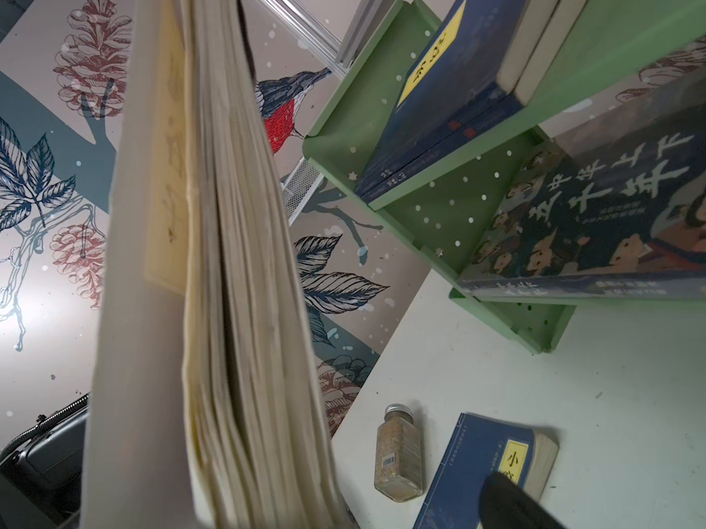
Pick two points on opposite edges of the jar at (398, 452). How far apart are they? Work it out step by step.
Real size ≈ 6.0 cm
Edges: (375, 452), (420, 452)
Size in pixels = 420 - 375 = 45 px
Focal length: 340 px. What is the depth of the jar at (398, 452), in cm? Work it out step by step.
Depth = focal length * real size / size in pixels = 340 * 6.0 / 45 = 45.3 cm
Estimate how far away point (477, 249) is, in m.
0.364
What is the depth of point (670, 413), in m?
0.278
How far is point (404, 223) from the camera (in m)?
0.361
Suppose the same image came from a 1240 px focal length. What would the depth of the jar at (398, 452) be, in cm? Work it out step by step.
Depth = focal length * real size / size in pixels = 1240 * 6.0 / 45 = 165.3 cm
